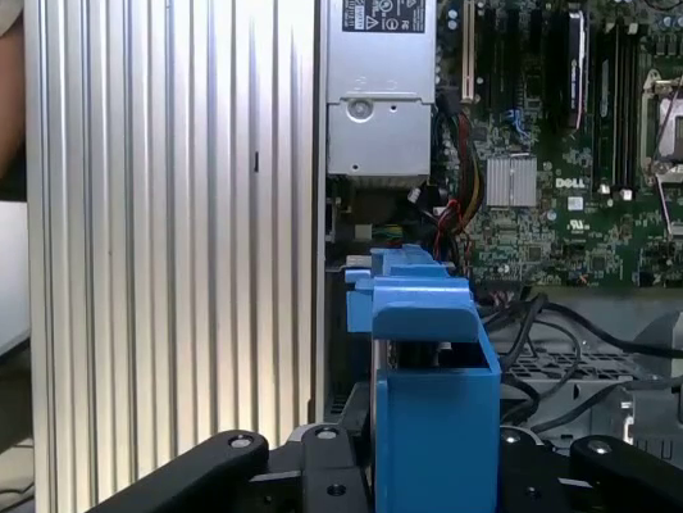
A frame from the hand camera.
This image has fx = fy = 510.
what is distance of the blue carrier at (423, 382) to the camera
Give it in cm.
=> Approximately 10 cm.
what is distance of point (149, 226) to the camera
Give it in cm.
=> Approximately 48 cm.
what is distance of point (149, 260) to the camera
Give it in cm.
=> Approximately 48 cm.
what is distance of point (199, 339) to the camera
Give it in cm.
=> Approximately 48 cm.
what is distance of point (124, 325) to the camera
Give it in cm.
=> Approximately 48 cm.
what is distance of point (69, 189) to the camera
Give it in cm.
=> Approximately 48 cm.
